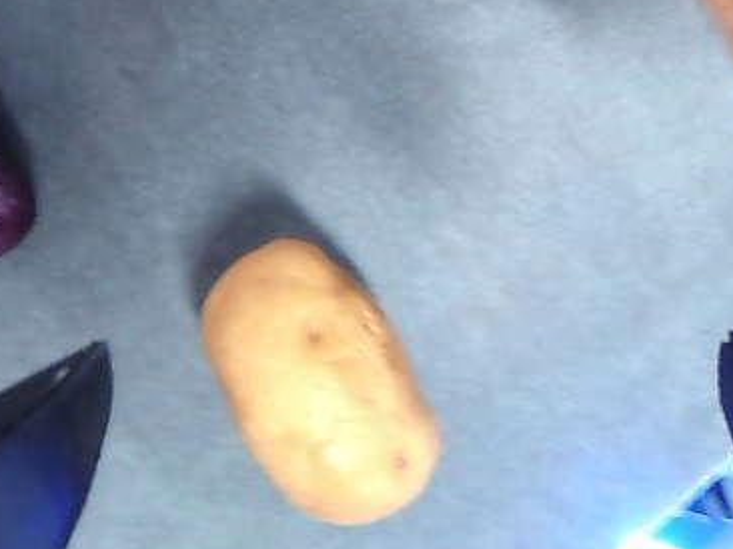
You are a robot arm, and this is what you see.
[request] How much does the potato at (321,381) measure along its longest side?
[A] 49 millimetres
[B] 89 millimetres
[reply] B
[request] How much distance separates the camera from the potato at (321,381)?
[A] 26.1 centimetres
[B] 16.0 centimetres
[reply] A
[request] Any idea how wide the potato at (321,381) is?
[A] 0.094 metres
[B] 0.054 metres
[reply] B
